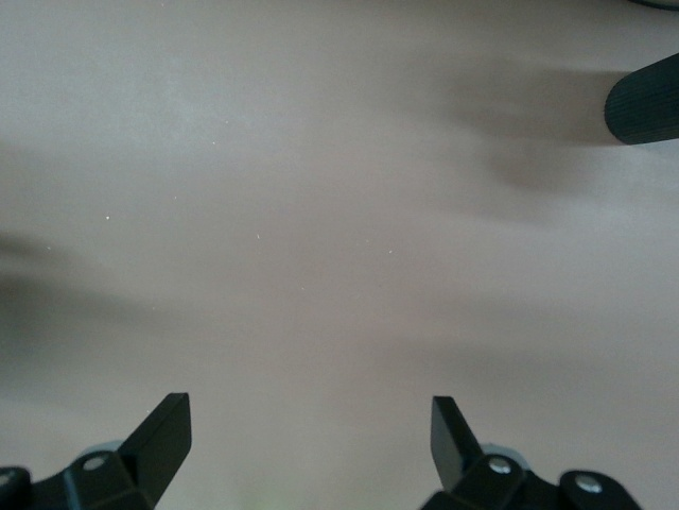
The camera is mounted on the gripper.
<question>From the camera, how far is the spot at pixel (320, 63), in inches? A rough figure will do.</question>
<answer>22in.</answer>
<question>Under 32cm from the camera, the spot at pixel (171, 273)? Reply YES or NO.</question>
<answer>NO.</answer>
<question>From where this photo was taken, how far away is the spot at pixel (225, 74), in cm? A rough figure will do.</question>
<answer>56cm.</answer>
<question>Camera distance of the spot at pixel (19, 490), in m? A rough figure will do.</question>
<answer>0.10m.</answer>
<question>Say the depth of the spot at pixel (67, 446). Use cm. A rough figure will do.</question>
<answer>66cm.</answer>
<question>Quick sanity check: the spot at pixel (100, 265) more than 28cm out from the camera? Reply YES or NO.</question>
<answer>YES.</answer>
